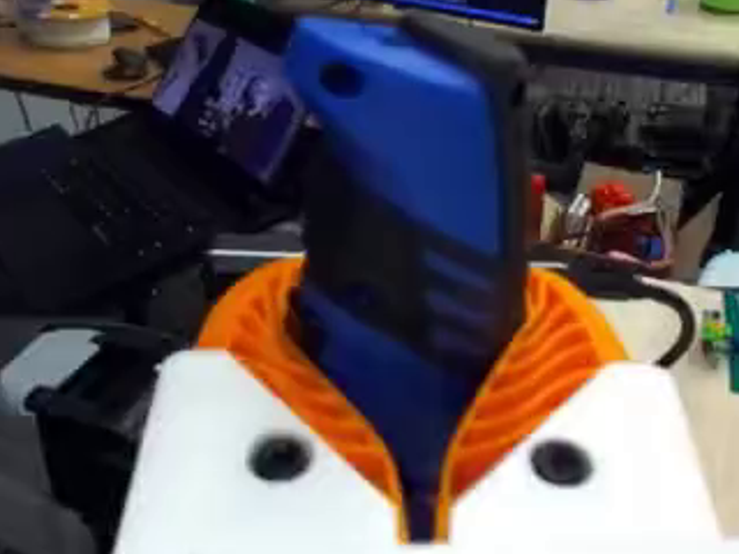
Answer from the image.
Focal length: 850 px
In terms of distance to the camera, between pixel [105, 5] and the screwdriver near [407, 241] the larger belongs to pixel [105, 5].
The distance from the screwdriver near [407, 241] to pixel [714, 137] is 2.8 m.
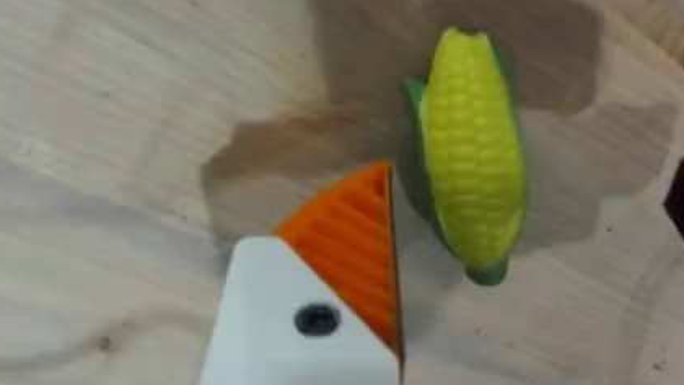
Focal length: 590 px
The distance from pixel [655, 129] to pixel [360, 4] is 0.1 m.
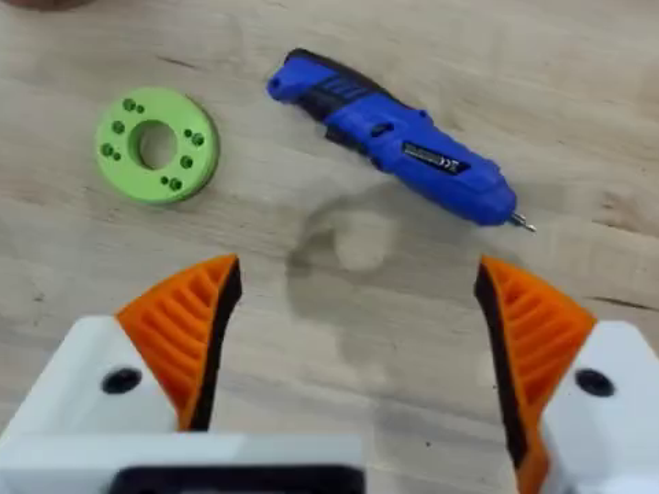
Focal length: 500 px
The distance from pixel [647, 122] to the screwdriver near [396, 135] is 0.2 m.
